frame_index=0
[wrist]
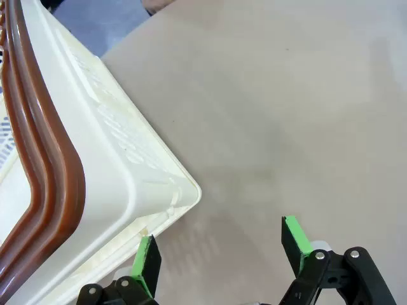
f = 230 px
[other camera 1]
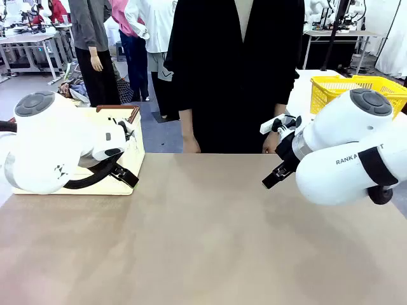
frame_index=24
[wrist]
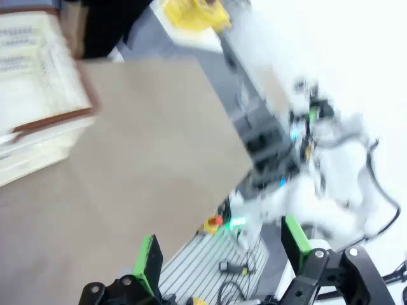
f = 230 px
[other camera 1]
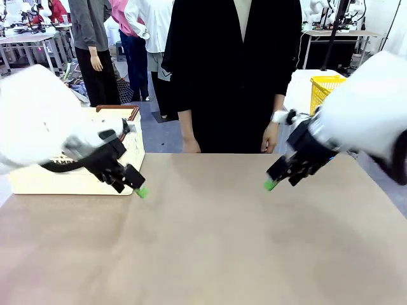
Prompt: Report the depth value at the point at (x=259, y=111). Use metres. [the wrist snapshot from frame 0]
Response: 0.251 m

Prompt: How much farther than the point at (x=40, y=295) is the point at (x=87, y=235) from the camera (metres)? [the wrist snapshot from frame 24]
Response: 0.132 m

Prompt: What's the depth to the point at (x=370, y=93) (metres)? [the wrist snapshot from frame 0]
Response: 0.232 m

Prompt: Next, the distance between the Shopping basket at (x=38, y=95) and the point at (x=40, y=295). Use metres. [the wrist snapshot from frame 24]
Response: 0.426 m

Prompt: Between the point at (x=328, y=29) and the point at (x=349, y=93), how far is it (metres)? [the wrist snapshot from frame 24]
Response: 1.176 m

